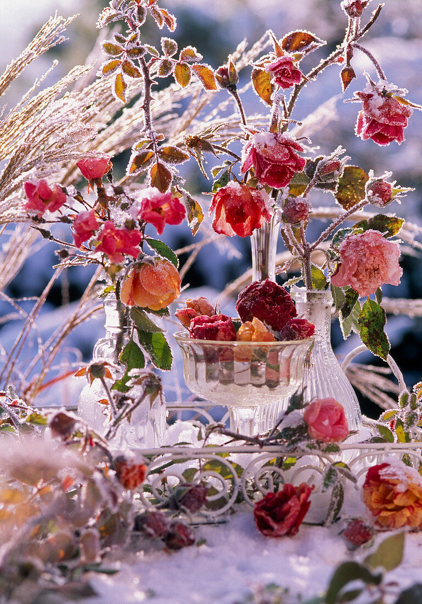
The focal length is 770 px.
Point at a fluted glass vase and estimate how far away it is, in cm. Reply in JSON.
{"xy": [95, 392], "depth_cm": 95.7}
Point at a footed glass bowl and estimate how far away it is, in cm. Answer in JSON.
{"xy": [242, 374], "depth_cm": 87.5}
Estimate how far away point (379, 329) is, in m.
0.973
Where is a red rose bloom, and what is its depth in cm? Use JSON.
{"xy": [273, 158], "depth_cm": 87.1}
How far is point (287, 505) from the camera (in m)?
0.783
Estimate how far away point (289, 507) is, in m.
0.784
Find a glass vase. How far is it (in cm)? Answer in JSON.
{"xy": [325, 359], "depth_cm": 98.4}
